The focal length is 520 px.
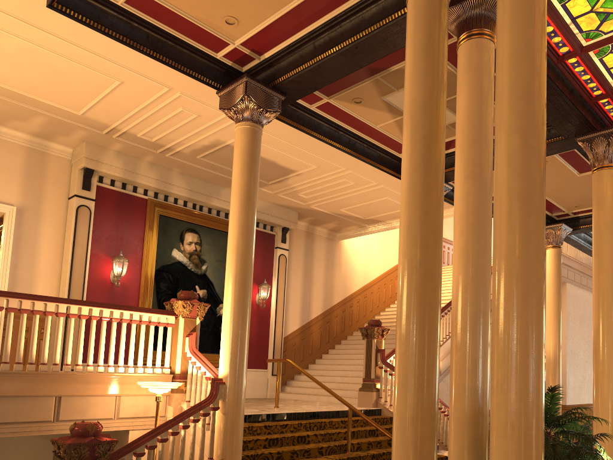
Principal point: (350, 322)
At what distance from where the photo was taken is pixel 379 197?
12.2 meters

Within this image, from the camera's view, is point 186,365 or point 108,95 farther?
point 108,95

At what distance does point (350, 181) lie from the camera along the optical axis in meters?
11.2

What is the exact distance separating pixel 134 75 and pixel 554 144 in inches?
253

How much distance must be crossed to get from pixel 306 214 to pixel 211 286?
3344 millimetres

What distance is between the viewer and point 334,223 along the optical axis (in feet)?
47.3

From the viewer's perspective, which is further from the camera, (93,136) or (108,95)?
(93,136)

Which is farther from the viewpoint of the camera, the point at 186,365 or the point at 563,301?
the point at 563,301

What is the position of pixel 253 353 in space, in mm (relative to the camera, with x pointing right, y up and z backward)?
(-2290, -756, -12743)

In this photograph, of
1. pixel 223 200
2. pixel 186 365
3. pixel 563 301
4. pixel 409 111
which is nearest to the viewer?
pixel 409 111

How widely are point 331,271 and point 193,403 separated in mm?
8623

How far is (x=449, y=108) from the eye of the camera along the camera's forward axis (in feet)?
25.8

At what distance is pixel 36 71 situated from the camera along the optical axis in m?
7.39

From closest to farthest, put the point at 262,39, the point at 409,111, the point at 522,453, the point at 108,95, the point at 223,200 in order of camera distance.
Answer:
the point at 522,453 → the point at 409,111 → the point at 262,39 → the point at 108,95 → the point at 223,200

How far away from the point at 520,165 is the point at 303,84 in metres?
4.20

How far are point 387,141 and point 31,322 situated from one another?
23.3 feet

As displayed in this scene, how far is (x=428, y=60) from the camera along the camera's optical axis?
418 centimetres

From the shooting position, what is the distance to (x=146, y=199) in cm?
1086

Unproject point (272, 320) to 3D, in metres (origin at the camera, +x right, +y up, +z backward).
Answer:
(-1.91, 0.07, -13.15)

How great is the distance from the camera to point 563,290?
18784mm

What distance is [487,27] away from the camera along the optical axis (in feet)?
16.0

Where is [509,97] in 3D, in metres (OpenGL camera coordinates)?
(1.10, 1.56, -3.61)

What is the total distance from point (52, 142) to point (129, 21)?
15.7ft
